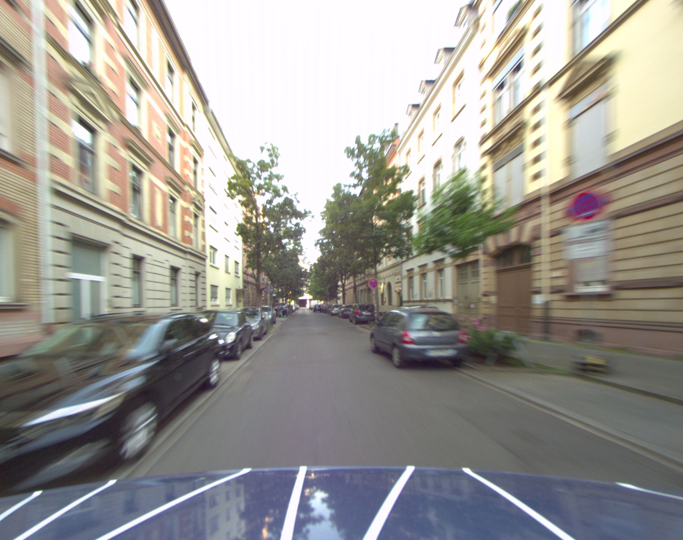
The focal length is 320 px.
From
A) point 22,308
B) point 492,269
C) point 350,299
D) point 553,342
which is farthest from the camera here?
point 350,299

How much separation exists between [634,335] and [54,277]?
14.8 metres

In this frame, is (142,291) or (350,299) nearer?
(142,291)

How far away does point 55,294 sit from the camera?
23.9 ft

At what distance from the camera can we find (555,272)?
11.6m

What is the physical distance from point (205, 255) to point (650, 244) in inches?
784

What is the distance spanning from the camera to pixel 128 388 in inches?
112

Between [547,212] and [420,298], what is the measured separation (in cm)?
1251

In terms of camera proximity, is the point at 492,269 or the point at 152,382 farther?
the point at 492,269

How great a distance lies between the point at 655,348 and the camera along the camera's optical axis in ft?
27.3

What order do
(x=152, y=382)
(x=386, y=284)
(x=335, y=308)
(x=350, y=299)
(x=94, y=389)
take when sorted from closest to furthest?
(x=94, y=389), (x=152, y=382), (x=386, y=284), (x=335, y=308), (x=350, y=299)

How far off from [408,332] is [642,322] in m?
6.06

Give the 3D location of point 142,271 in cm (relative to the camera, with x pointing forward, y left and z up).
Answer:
(1220, 821, -7)

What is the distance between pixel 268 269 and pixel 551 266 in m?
19.7

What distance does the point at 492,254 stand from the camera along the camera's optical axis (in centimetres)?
1496

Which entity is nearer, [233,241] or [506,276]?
[506,276]

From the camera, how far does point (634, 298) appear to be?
8.96m

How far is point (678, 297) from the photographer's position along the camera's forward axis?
26.4 ft

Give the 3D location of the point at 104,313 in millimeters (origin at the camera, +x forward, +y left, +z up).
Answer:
(9469, 7833, -1399)

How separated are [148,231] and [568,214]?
528 inches

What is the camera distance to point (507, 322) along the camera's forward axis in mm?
14326

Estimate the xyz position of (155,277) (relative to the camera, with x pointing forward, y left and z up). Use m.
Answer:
(13.10, 8.21, -0.33)

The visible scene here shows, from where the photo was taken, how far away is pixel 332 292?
171ft
